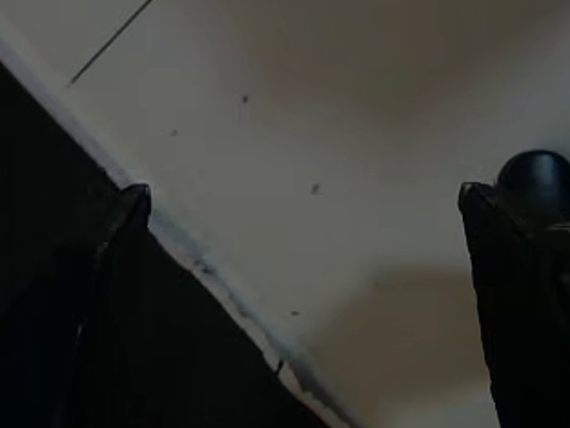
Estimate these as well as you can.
**Question:** From the camera, how far is the spot at (70,133)?
Options: 70.2 cm | 43.6 cm
**Answer:** 70.2 cm

**Question:** Depth of the spot at (206,334) from the viewer?
Options: 70.2 cm | 38.1 cm | 20.6 cm
**Answer:** 70.2 cm

**Question:** Give the depth of the spot at (255,128) relative to the camera.
Options: 141.9 cm | 294.4 cm | 68.4 cm | 610.7 cm
**Answer:** 68.4 cm

**Question:** How far off is the spot at (339,243) from whoever took this picture?
Options: 68.5 cm | 45.3 cm
**Answer:** 68.5 cm

**Question:** How far is the spot at (281,292) from where the picture was taken?
Options: 48.3 cm | 69.7 cm | 100.7 cm
**Answer:** 69.7 cm

**Question:** Estimate how far from the lens the spot at (170,101) is.
Options: 207.3 cm | 69.4 cm | 100.0 cm | 144.0 cm
**Answer:** 69.4 cm

**Question:** the spot at (419,264) further than 30 cm from cam
Options: No | Yes
**Answer:** Yes

